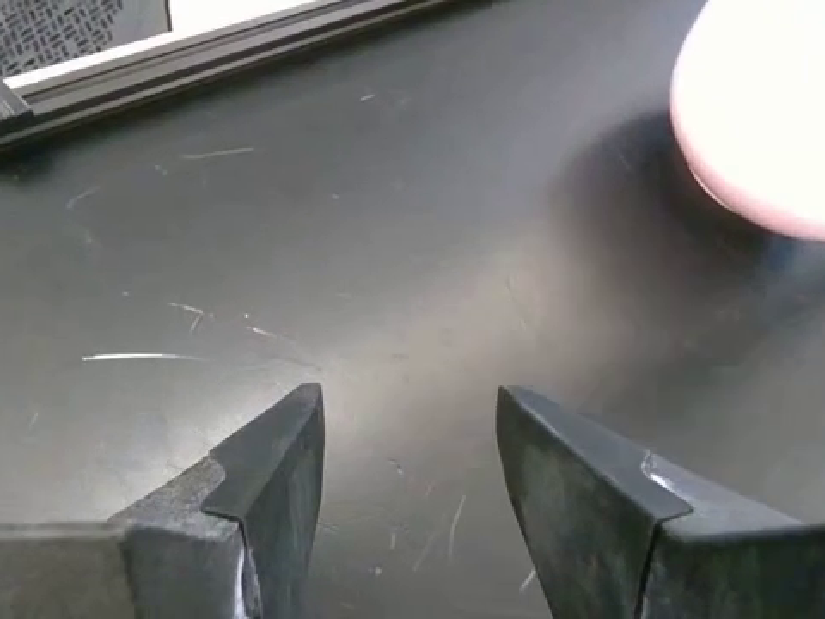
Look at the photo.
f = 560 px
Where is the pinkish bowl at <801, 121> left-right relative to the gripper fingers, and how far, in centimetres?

For the pinkish bowl at <801, 121>: 20.5 cm to the right.

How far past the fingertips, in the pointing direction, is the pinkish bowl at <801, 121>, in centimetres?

18.8 cm forward.

